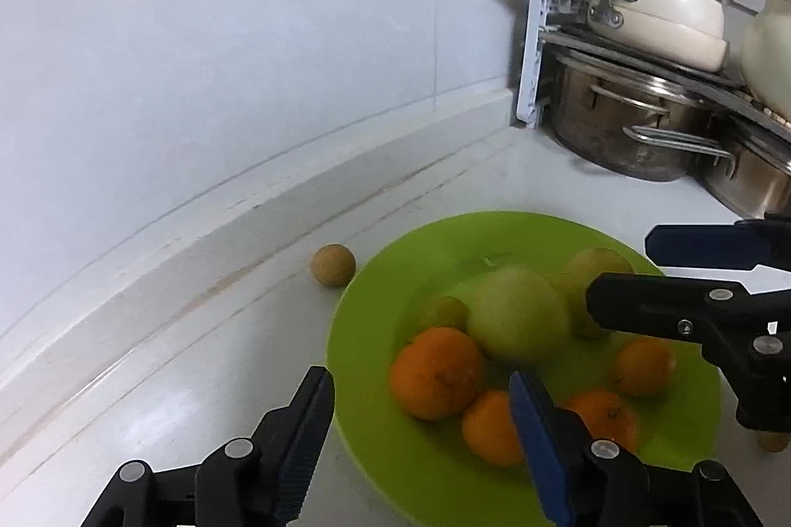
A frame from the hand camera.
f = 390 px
Suppose the camera faces due south. Is the brownish-yellow fruit near [333, 265] on the east or west side of the larger yellow-green fruit near [518, 316]? Answer: east
With the camera turned upside down around its lens axis, which side of the brownish-yellow fruit near [333, 265] would the larger yellow-green fruit near [518, 316] be on, right or left? Answer: left
